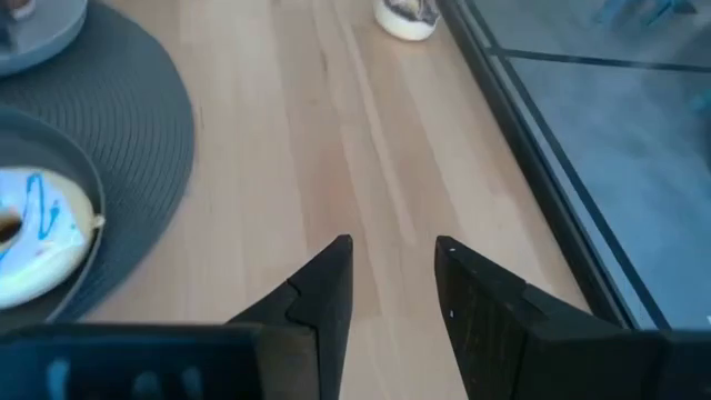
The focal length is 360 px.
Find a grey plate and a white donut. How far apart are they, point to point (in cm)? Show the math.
Grey plate: at (36, 146), depth ≈ 24.2 cm
White donut: at (46, 205), depth ≈ 20.1 cm
Offset in the image plane ≈ 5.8 cm
Depth offset = 24.2 - 20.1 = 4.1 cm
Straight-line distance = √(offset in the image plane² + depth offset²) = √(5.8² + 4.1²) = 7.1 cm
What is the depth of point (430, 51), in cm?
45.0
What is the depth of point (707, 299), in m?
1.659
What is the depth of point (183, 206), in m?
0.264
